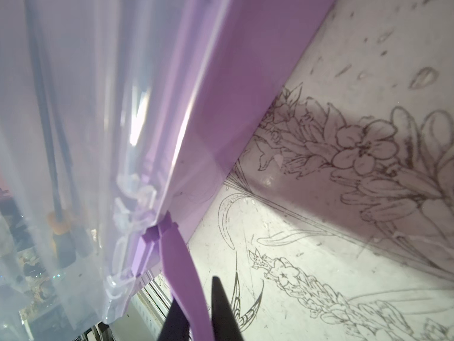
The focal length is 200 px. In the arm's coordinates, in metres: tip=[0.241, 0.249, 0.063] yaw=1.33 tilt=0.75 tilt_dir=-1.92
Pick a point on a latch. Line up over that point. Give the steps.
Latch: pixel (184, 279)
Spot straight below the gripper: (258, 231)
Error right in the image ≈ 0.005 m (measured in the arm's xy plane; from this camera angle, the point appears left of the landing spot)
Error up in the image ≈ 0.022 m (measured in the arm's xy plane; from this camera angle, the point appears below the landing spot)
Image right, in the arm's axes = (cos(yaw), sin(yaw)) = (cos(1.33), sin(1.33)) = (0.238, 0.971)
Image up, in the arm's axes = (-sin(yaw), cos(yaw)) = (-0.971, 0.238)
Move = error right · image right + error up · image up = 0.005 · (0.238, 0.971) + 0.022 · (-0.971, 0.238) = (-0.020, 0.010) m
Goal = tip + move = (0.241, 0.249) + (-0.020, 0.010) = (0.221, 0.259) m
Distance to move = √((-0.020)² + 0.010²) = 0.022 m
Already lined up (within 0.02 m)? 0.022 ≥ 0.02, so no
